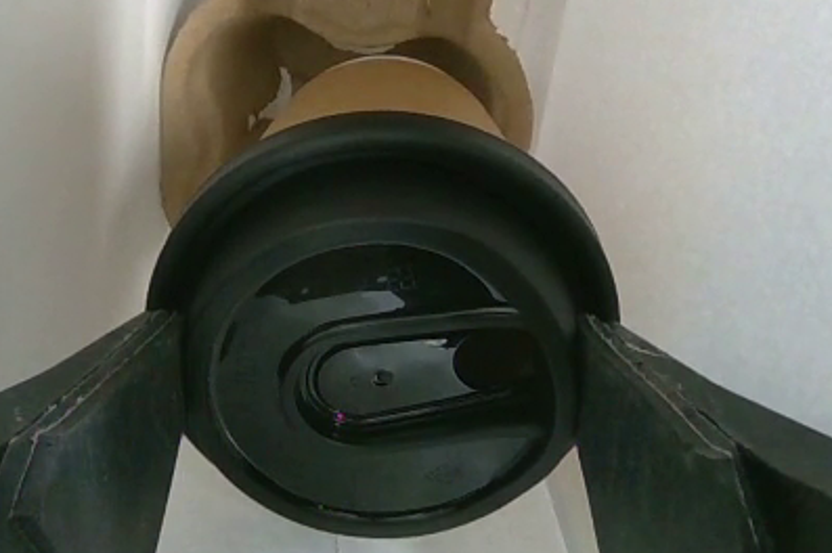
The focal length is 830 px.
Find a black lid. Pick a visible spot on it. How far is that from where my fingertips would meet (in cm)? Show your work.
Where the fingertips would meet: at (363, 283), depth ≈ 14.9 cm
Black lid: at (380, 277), depth ≈ 13.6 cm
Forward = object depth − fingertip depth = 13.6 − 14.9 = -1.3 cm
Right of the fingertips ≈ 0.3 cm
Down from the fingertips ≈ -0.3 cm
Total distance = √(forward² + right² + down²) = √((-1.3)² + 0.3² + (-0.3)²) = 1.4 cm
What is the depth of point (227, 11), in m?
0.209
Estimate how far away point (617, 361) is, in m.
0.117
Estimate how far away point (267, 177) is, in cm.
13.9
